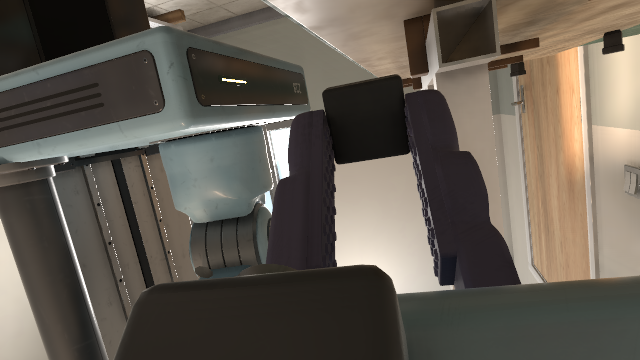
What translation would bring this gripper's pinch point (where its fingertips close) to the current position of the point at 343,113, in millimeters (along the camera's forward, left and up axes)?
(-7, -4, 3)

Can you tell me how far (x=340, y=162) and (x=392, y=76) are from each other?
31 mm

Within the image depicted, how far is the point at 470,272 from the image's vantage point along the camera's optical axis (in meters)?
0.068

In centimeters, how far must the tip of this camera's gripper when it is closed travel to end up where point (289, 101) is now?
37.1

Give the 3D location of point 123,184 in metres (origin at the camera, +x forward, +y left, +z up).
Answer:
(0.562, 0.314, -0.007)

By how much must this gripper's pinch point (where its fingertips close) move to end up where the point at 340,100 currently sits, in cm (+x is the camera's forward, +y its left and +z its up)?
(-0.8, -0.3, 0.7)

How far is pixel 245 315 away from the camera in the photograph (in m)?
0.037

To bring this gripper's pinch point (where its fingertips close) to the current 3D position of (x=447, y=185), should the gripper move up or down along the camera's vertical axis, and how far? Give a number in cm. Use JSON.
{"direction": "down", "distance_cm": 1.9}

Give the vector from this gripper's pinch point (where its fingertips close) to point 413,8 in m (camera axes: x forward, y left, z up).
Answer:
(0.089, -0.051, 0.083)

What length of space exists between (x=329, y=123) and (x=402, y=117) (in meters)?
0.023

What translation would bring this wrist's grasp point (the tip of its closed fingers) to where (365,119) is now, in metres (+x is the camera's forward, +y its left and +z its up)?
(-0.007, -0.011, 0.001)

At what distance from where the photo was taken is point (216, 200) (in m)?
0.465

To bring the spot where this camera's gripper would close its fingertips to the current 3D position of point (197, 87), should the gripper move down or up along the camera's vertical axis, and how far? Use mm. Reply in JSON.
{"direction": "up", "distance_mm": 57}

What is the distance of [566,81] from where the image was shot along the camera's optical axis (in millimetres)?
1338

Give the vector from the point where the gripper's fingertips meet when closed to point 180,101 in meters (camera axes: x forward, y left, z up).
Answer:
(0.153, 0.111, 0.042)

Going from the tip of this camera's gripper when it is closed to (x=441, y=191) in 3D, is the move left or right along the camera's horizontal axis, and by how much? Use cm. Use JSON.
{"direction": "right", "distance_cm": 2.4}

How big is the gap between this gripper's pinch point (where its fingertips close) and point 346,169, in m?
2.715

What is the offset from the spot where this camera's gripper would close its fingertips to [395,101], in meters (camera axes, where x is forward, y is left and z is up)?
(-0.010, -0.019, 0.006)

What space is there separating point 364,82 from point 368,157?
0.078 feet

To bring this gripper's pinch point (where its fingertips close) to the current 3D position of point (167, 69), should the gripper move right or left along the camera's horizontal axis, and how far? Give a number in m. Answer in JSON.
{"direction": "left", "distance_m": 0.119}
